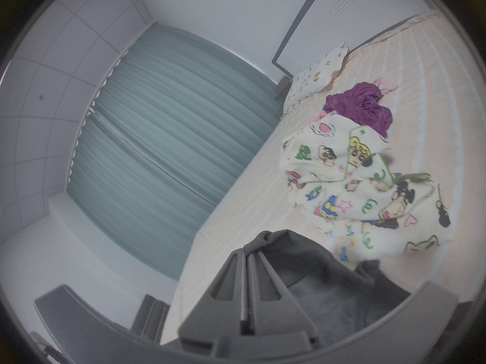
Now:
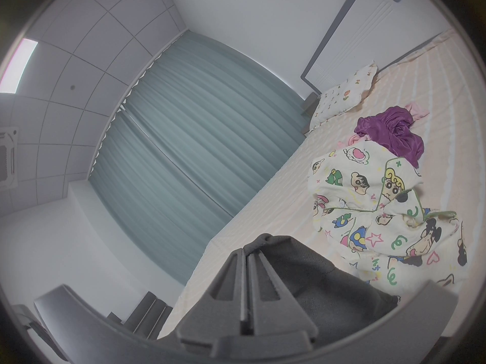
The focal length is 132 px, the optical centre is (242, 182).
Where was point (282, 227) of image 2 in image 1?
[261, 208]
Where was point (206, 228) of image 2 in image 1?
[191, 222]
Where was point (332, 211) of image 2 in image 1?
[304, 185]
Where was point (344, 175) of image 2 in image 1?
[312, 149]
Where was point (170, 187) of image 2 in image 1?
[150, 185]
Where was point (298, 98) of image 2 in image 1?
[271, 82]
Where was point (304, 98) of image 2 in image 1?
[276, 82]
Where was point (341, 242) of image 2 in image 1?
[314, 213]
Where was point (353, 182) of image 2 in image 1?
[320, 155]
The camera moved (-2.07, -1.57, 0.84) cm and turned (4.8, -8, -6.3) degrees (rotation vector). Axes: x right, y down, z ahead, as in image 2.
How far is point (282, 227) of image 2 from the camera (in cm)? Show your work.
Same point in image 1: (261, 208)
Lens distortion: small
Corrected for the turn = (261, 208) rotated by (-4.8, 8, 6.3) degrees = (277, 224)
Parallax in x = 277 - 282 = -5 px, too small to triangulate
Estimated depth ≈ 44.5 cm
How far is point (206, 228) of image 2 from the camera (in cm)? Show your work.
Same point in image 1: (191, 222)
Lens distortion: small
Corrected for the turn = (191, 222) rotated by (-4.8, 8, 6.3) degrees = (206, 227)
Parallax in y = 227 - 228 = -1 px, too small to triangulate
Estimated depth ≈ 163.4 cm
